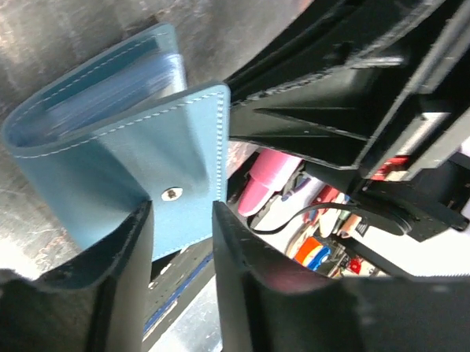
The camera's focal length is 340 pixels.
The distance between the lens and the card holder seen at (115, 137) is 11 cm.
Laterally, the card holder lies away from the gripper tips by 2 cm to the left.
